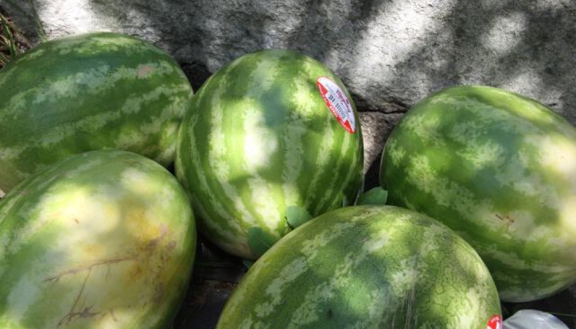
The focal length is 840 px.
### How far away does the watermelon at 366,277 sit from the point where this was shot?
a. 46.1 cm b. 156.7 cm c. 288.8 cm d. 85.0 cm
d

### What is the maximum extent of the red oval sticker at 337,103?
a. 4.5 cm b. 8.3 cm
b

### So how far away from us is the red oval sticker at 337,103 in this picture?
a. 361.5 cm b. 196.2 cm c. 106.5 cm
c

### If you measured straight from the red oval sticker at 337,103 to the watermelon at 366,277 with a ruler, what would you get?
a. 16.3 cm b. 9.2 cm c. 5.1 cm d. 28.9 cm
d

